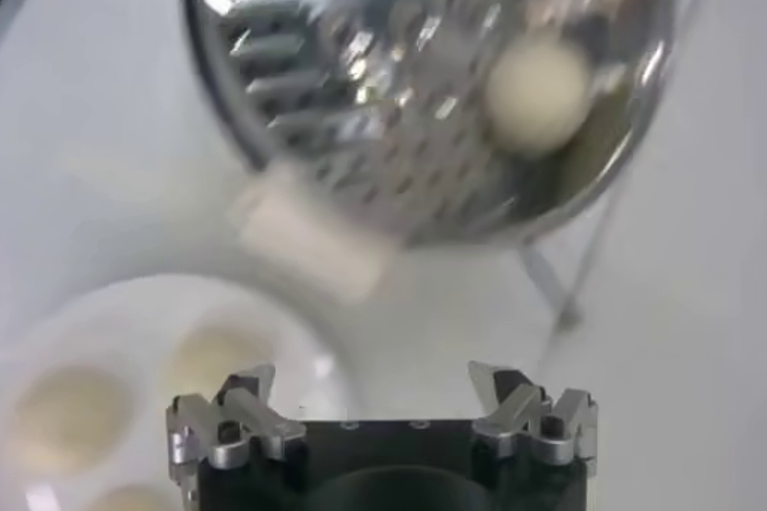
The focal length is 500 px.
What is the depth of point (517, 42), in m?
0.335
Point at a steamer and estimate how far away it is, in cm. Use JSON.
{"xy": [319, 115], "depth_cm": 30.5}
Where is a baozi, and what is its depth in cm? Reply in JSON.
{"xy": [536, 93], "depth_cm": 31.6}
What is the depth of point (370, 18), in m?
0.313
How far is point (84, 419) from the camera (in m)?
0.402
